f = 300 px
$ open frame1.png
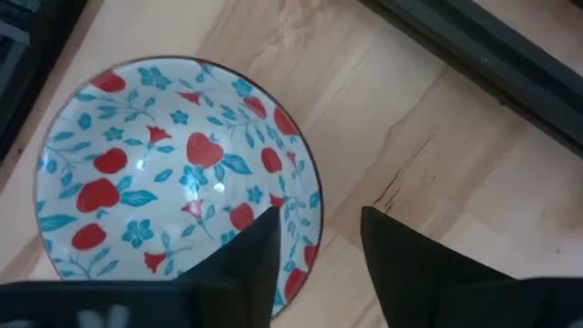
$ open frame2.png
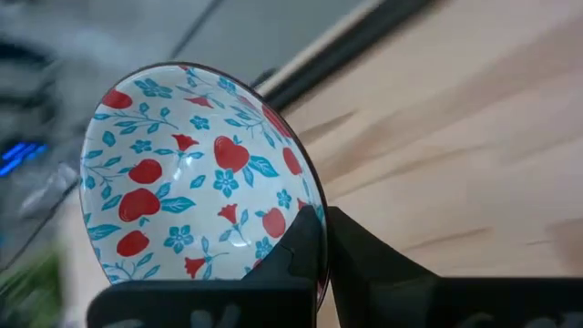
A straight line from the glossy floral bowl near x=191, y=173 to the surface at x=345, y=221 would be 9.9 centimeters long.
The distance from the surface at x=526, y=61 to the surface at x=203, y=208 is 23.3 centimeters.
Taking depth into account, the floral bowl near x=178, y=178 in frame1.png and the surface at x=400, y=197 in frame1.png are 12.3 centimeters apart.
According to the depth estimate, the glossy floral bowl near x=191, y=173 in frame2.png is 15.9 centimeters from the camera.
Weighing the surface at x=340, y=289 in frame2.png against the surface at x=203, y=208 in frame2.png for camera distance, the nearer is the surface at x=340, y=289 in frame2.png.
